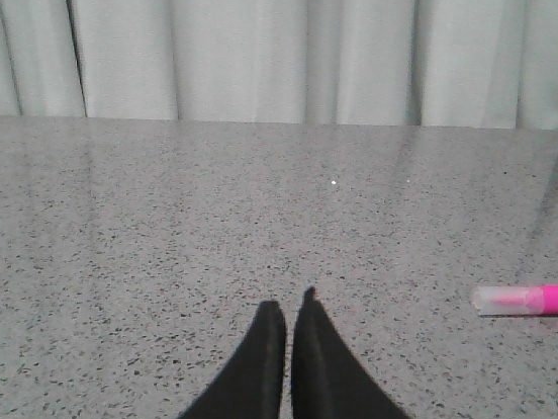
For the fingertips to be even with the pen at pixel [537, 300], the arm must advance 14 cm.
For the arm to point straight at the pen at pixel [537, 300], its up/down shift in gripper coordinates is 8 cm down.
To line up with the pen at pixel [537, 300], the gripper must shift right.
